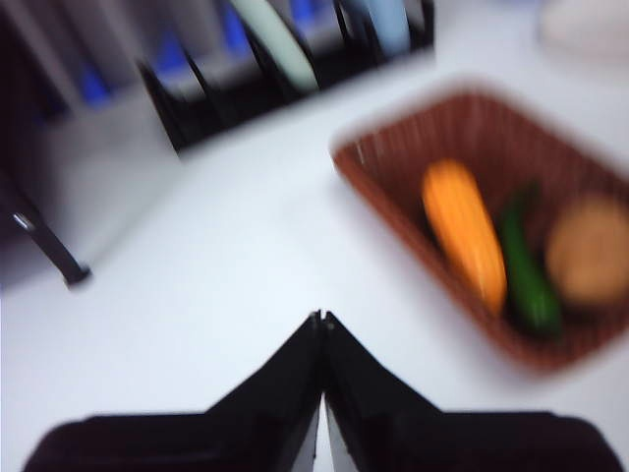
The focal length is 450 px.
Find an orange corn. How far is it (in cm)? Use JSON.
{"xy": [455, 208], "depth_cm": 37.9}
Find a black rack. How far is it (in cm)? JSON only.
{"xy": [193, 120], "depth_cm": 63.3}
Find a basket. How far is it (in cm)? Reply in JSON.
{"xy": [507, 151], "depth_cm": 46.9}
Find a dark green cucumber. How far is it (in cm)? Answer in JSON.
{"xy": [532, 292], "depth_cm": 33.6}
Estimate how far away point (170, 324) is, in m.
0.426
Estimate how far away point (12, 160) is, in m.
0.415
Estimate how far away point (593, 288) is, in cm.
31.5
